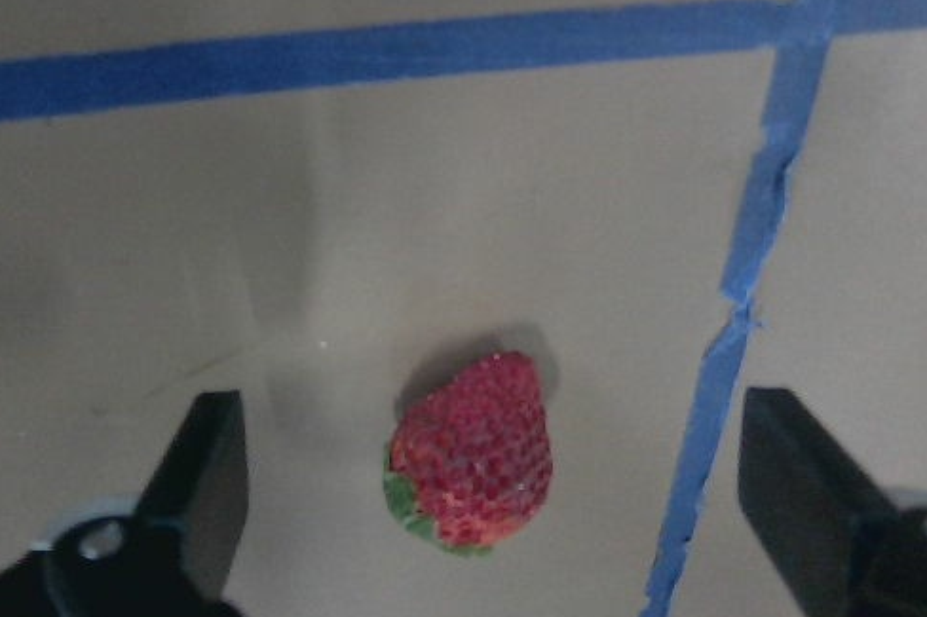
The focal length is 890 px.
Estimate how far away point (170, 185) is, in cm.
14.5
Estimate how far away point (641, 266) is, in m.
0.175
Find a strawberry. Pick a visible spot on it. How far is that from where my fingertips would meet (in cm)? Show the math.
Where the fingertips would meet: pixel (490, 418), depth ≈ 15.9 cm
Strawberry: pixel (470, 456), depth ≈ 16.3 cm
Forward = object depth - fingertip depth = 16.3 - 15.9 = 0.4 cm
Right of the fingertips ≈ -0.4 cm
Down from the fingertips ≈ 0.8 cm
Distance = √(forward² + right² + down²) = √(0.4² + (-0.4)² + 0.8²) = 1.0 cm
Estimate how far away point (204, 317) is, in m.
0.161
